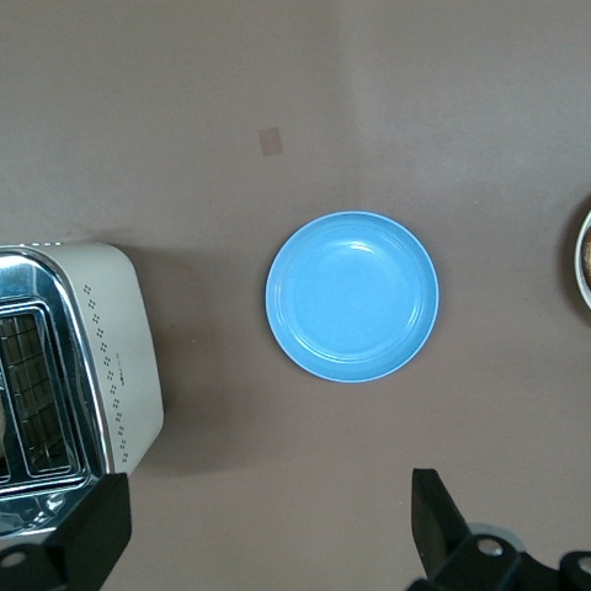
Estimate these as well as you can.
To move the toaster toward the middle of the image, do I slide it left or right?
A. left B. right
B.
If someone looks at this photo as it is, which side, right or left, should they search for the toaster?
A. left B. right
A.
